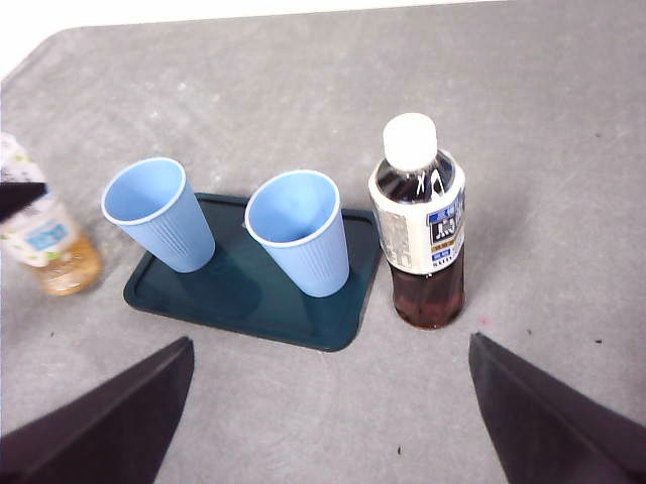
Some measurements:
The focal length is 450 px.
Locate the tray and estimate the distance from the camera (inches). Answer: <253, 304>, 18.1in
